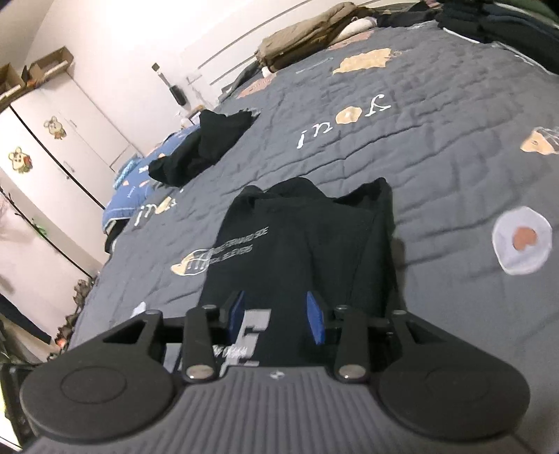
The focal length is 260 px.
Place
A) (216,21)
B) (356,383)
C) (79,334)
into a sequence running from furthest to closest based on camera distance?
(216,21)
(79,334)
(356,383)

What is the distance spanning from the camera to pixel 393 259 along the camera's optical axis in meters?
0.227

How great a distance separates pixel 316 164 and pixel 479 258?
11.38 inches

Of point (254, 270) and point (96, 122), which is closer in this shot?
point (254, 270)

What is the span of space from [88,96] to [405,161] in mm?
2798

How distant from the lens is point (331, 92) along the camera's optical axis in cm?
60.0

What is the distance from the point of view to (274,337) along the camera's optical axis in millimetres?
213

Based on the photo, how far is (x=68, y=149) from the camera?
1579mm

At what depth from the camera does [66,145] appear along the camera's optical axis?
1562mm

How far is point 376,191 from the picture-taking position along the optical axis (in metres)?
0.275

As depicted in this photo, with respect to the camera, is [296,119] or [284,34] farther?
[284,34]

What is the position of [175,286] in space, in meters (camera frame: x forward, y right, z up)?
(0.402, -0.169, -0.085)

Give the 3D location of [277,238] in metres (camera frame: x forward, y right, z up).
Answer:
(0.276, 0.000, -0.004)

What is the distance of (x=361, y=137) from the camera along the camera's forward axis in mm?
388

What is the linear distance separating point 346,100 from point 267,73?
3.213 ft

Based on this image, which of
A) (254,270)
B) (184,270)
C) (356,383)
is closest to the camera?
(356,383)

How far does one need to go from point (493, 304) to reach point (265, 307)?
20.3cm

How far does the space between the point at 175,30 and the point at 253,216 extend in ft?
6.376

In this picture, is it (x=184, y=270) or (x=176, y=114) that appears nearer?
(x=184, y=270)

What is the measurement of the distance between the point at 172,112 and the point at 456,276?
91.02 inches

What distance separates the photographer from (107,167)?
1.928 metres

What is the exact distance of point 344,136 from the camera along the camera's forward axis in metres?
0.419

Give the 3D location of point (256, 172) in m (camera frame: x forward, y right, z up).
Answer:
(0.496, -0.040, 0.120)
